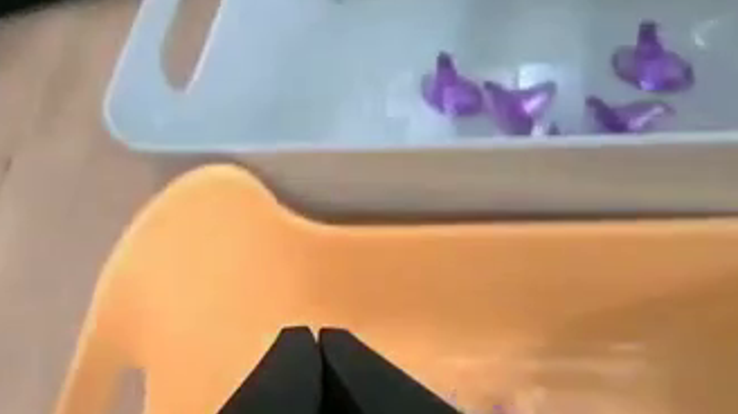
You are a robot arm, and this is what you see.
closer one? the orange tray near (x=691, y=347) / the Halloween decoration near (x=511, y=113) the orange tray
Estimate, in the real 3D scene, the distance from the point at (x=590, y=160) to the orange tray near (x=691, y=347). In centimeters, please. 7.0cm
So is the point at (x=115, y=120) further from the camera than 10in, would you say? Nope
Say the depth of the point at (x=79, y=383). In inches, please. Estimated at 6.0in.
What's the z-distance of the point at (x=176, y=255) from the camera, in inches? Looks like 6.8in.
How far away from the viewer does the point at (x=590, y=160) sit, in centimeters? About 15.6cm.
